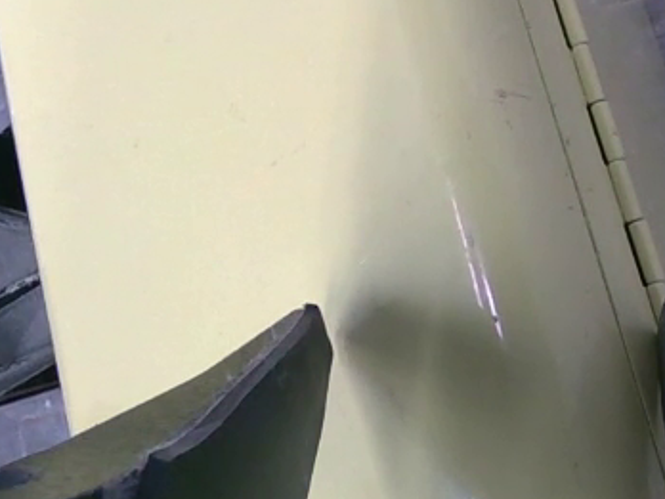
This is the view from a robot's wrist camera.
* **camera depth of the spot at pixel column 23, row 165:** 8.8 in
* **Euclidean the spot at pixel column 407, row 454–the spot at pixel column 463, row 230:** 1.7 in
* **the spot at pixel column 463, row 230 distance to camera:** 5.7 in
